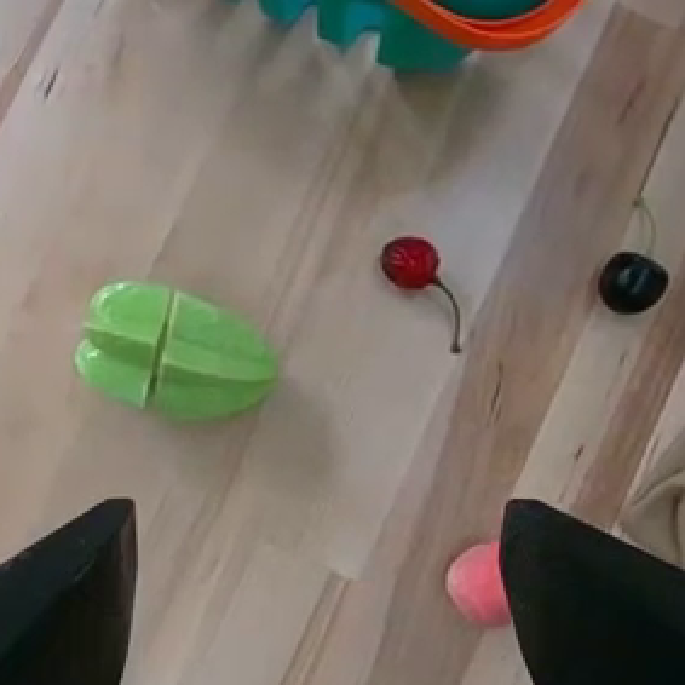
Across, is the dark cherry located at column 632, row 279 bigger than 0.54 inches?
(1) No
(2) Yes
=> 2
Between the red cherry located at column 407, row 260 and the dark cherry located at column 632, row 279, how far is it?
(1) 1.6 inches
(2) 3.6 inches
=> 2
